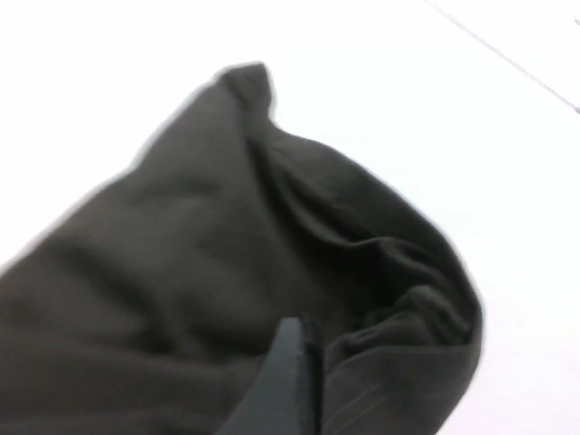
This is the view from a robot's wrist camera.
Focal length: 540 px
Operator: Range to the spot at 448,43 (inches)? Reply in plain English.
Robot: About 15.1 inches from the camera.
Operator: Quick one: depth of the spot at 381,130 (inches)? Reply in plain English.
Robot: That's 13.1 inches.
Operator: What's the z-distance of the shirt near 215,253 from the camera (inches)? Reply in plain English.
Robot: Close to 10.4 inches.
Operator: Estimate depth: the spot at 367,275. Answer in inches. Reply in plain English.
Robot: It's roughly 11.3 inches from the lens.
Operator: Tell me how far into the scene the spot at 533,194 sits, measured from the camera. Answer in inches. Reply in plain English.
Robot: Its depth is about 14.1 inches.
